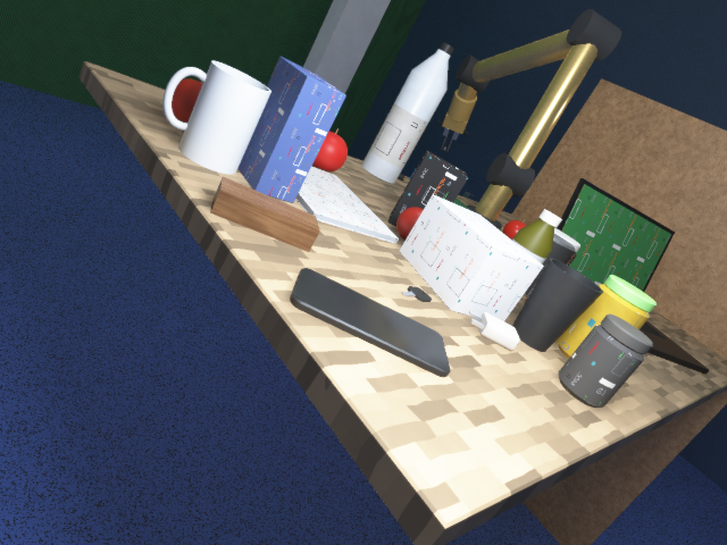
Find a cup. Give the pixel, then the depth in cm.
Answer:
(554, 304), 64.0 cm

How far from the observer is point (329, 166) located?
915 mm

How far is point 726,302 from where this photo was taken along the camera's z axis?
141.4 centimetres

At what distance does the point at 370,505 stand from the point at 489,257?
102.0 centimetres

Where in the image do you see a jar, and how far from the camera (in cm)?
(604, 361), 56.6 cm

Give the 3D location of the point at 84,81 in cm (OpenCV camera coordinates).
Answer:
(-42.1, -28.9, 78.3)

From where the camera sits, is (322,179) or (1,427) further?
(1,427)

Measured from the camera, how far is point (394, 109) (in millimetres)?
1132

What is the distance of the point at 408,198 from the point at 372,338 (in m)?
0.432

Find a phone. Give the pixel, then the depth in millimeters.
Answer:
(369, 321), 474 millimeters

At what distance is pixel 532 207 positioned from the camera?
71.36 inches

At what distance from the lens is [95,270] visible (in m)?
1.684

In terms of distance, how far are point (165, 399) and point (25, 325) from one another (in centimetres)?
40.4

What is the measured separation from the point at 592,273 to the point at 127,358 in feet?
3.966

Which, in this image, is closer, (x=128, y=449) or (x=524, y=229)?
(x=524, y=229)

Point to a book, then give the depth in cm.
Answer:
[340, 206], 76.2 cm

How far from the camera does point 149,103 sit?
0.764 metres

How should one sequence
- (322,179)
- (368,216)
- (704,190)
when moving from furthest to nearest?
(704,190) > (322,179) > (368,216)

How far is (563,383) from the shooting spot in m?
0.595

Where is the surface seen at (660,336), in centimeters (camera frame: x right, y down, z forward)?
(64.6, 14.0, 112.7)

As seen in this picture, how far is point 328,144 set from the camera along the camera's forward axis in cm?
89.8
